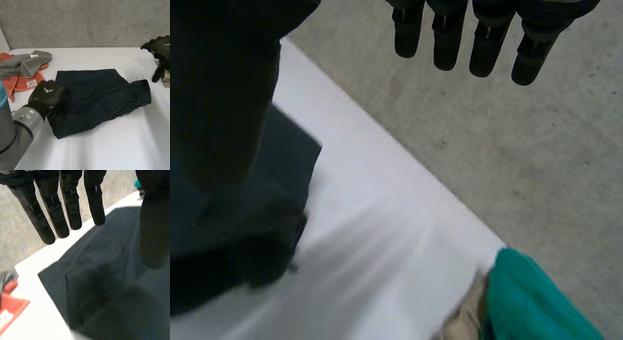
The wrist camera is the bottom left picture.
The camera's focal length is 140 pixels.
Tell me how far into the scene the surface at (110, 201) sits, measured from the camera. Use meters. 0.870
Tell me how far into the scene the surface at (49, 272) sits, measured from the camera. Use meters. 0.428
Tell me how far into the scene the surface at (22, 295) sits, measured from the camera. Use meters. 0.405
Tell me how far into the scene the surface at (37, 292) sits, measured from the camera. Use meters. 0.382
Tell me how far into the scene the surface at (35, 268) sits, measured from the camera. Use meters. 0.543
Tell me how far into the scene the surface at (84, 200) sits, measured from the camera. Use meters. 0.788
